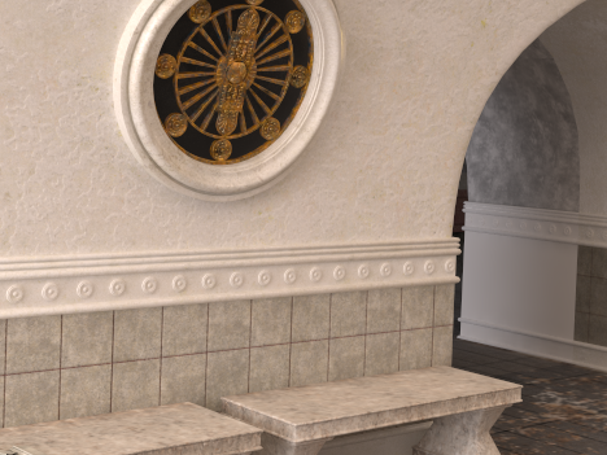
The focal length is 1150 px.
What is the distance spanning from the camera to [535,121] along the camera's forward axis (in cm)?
944

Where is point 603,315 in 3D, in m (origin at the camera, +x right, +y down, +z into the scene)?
(2.38, 0.70, 9.04)

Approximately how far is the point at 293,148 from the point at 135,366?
128 centimetres

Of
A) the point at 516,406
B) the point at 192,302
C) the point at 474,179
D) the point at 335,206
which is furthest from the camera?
the point at 474,179

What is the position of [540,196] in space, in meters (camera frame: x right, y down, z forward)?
(1.98, -0.26, 9.53)

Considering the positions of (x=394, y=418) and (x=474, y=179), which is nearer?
(x=394, y=418)

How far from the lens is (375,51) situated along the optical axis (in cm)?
582

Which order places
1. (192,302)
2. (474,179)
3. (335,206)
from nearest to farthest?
1. (192,302)
2. (335,206)
3. (474,179)

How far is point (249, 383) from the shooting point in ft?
18.9

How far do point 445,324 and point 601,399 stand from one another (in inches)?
81.0

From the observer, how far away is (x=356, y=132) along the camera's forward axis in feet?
19.5

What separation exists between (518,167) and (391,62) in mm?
4054

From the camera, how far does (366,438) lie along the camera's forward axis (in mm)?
6241

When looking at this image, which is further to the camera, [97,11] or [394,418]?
[394,418]

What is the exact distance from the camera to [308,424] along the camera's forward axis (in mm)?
5227

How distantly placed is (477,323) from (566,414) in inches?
101

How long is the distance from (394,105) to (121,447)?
7.71ft

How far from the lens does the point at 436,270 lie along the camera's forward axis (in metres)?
6.48

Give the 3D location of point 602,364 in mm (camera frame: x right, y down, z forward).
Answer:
(2372, 1091, 9061)

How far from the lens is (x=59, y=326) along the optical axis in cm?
512

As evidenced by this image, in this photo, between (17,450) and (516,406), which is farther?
(516,406)

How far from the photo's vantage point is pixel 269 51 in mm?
5414

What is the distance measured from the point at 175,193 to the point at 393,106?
1.34 m
